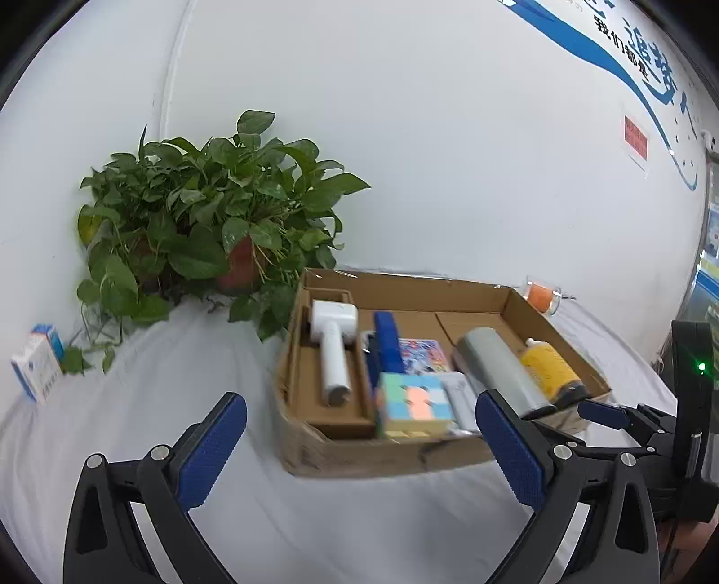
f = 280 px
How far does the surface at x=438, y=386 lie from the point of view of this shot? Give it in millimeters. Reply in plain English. The scene depth at the surface at x=438, y=386 is 237 mm.
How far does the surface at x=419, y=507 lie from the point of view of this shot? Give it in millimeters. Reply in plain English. The scene depth at the surface at x=419, y=507 is 210 mm.
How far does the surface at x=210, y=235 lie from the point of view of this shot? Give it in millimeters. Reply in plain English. The scene depth at the surface at x=210, y=235 is 399 mm.
